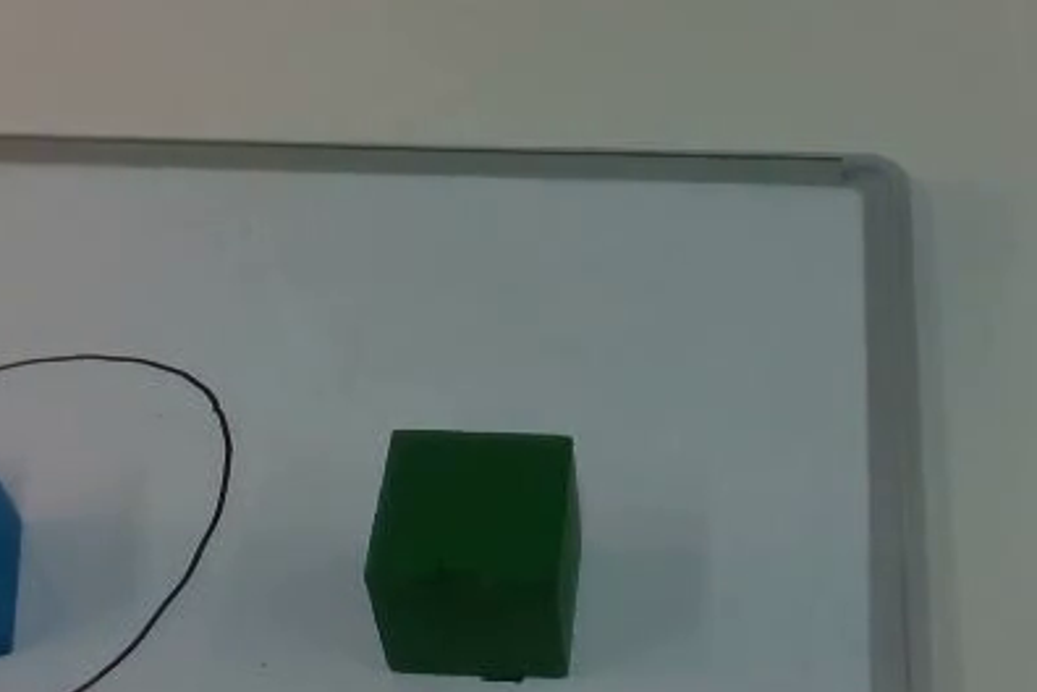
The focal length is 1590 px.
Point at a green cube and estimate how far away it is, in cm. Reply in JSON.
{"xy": [470, 577], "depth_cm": 40.2}
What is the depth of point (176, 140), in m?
0.593
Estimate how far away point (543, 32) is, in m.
0.641
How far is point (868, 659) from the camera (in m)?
0.439
